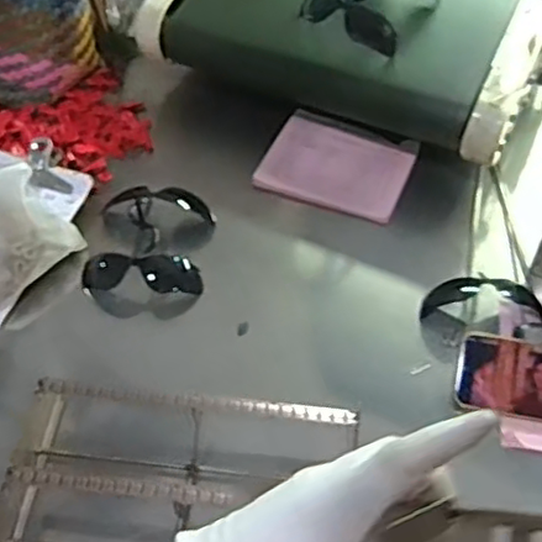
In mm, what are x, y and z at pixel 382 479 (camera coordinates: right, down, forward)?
(50, 94, 326)

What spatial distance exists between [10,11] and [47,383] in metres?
0.461

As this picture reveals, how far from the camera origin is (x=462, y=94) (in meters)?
0.821

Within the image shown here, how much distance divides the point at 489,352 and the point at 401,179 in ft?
0.900

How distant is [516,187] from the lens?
1053 mm

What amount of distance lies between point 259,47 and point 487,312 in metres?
0.416

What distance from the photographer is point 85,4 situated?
0.964 metres

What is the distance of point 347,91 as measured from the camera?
889 millimetres

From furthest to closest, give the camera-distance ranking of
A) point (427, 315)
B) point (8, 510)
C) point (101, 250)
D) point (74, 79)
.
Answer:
point (74, 79), point (101, 250), point (427, 315), point (8, 510)

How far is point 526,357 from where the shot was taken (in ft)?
2.328

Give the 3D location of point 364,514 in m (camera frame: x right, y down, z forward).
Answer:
(0.042, 0.108, 0.322)

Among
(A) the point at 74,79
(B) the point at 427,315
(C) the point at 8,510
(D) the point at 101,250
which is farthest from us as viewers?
(A) the point at 74,79

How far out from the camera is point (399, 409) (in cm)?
75.8

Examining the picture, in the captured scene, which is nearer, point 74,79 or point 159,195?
point 159,195

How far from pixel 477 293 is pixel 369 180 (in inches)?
7.90

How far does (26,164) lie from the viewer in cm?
87.8

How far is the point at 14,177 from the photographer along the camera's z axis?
0.830 metres

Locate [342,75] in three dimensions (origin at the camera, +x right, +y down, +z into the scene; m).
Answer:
(0.087, -0.236, 0.878)

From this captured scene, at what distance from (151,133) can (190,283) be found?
251 millimetres

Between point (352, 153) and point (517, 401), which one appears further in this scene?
point (352, 153)

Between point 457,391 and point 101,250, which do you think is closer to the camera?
point 457,391

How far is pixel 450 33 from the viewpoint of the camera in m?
0.870

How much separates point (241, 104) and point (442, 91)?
273 millimetres
